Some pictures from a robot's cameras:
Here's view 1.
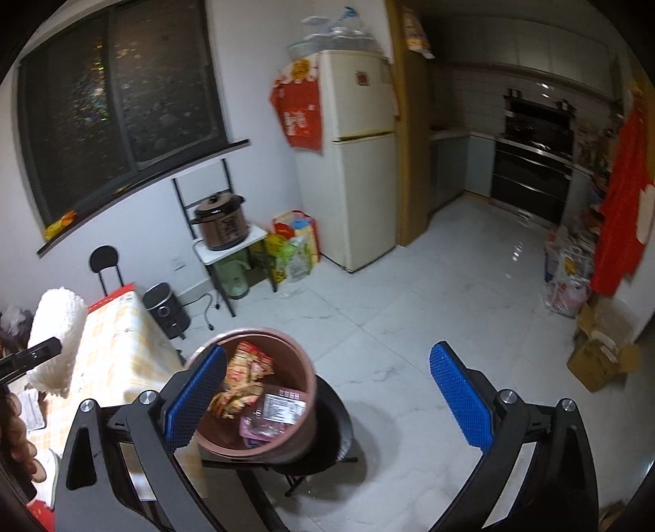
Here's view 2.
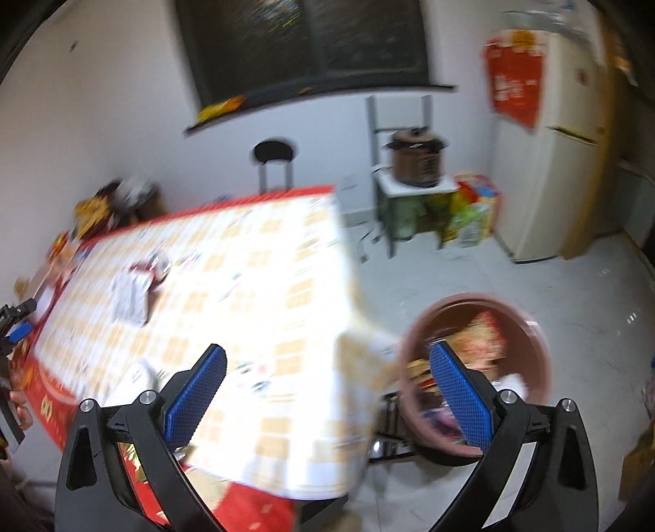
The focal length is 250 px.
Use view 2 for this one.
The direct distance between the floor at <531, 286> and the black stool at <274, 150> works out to 1.55 m.
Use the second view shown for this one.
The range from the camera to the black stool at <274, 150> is 1.00 m.
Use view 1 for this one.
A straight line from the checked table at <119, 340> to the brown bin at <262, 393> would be 0.34 m long.
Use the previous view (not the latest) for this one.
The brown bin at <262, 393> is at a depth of 0.41 m.
